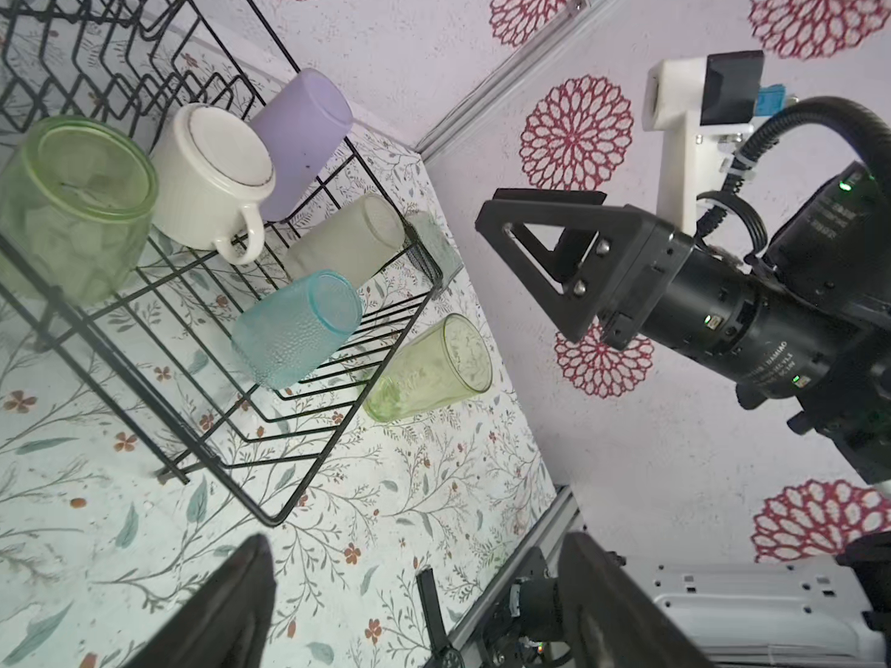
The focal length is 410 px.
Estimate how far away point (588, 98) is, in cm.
75.4
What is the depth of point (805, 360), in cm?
22.5
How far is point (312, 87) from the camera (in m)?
0.36
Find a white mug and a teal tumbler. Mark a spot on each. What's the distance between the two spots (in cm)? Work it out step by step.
White mug: at (211, 157), depth ≈ 30.4 cm
Teal tumbler: at (292, 330), depth ≈ 31.8 cm
Offset in the image plane ≈ 13.3 cm
Depth offset = 31.8 - 30.4 = 1.4 cm
Total distance = sqrt(offset in the image plane^2 + depth offset^2) = sqrt(13.3^2 + 1.4^2) = 13.4 cm
